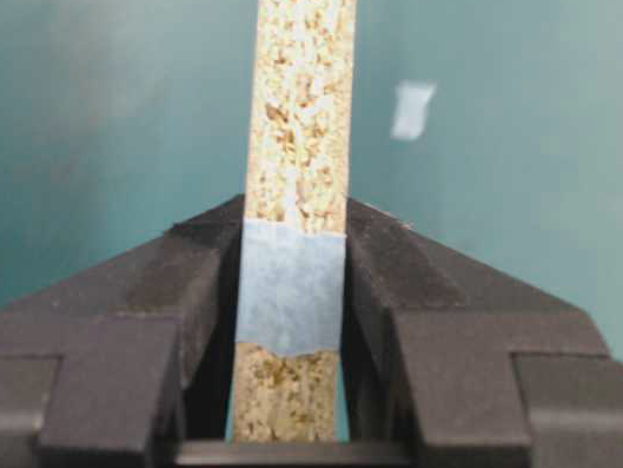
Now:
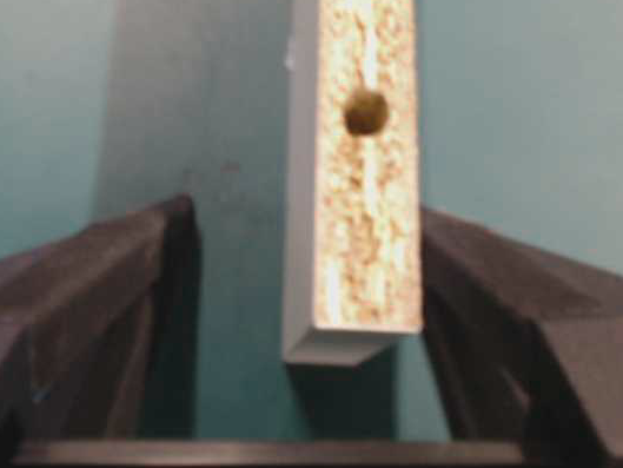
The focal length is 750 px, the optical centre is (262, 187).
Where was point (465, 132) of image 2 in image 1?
[514, 183]
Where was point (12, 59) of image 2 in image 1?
[198, 137]
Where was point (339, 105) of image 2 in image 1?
moved
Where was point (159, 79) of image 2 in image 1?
hidden
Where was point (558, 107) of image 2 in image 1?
[582, 164]
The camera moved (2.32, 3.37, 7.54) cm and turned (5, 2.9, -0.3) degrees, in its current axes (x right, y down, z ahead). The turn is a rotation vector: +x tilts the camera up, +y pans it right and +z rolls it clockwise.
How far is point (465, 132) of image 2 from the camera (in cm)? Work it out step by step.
Same point in image 1: (514, 183)
Lens distortion: small
Without the rotation = (514, 183) rotated by (-5, -2.9, 0.3) degrees = (473, 249)
Shift in y = 249 - 132 = 117 px
Pixels from centre = 249 - 187 = 62 px
Depth = (focal length × move down - pixels from centre × move ahead) / shift = (750 × 3.37 - 62 × 7.54) / 117 = (2527.5 - 467.48) / 117 = 2060.02 / 117 = 17.6 cm
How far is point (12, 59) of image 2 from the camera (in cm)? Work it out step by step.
Same point in image 1: (198, 137)
Lens distortion: small
Without the rotation = (198, 137) rotated by (-5, -2.9, 0.3) degrees = (160, 202)
Shift in x = 160 - 12 = 148 px
Pixels from centre = 160 - 262 = -102 px
Depth = (focal length × move right - pixels from centre × move ahead) / shift = (750 × 2.32 - (-102) × 7.54) / 148 = (1740 - (-769.08)) / 148 = 2509.08 / 148 = 17.0 cm
